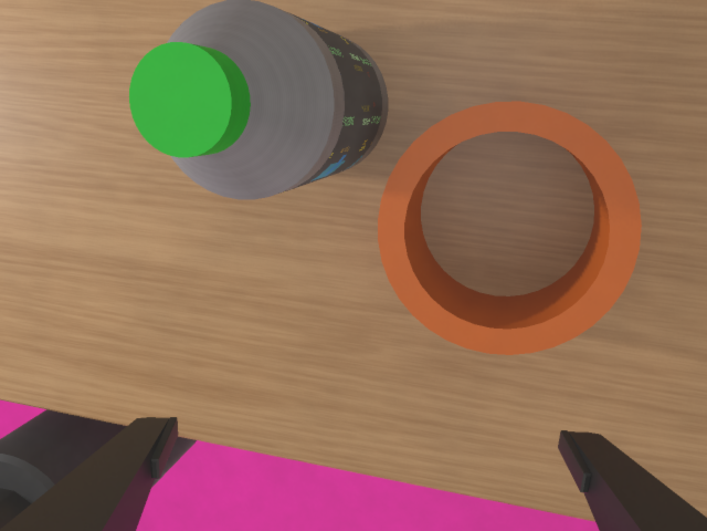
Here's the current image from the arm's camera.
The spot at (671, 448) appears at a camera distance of 29.9 cm.
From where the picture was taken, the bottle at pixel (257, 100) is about 18.7 cm away.
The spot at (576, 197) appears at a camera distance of 28.4 cm.
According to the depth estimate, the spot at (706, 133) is 26.6 cm from the camera.
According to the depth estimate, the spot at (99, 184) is 33.7 cm from the camera.
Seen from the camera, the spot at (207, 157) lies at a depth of 19.6 cm.
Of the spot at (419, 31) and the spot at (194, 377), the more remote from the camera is the spot at (194, 377).
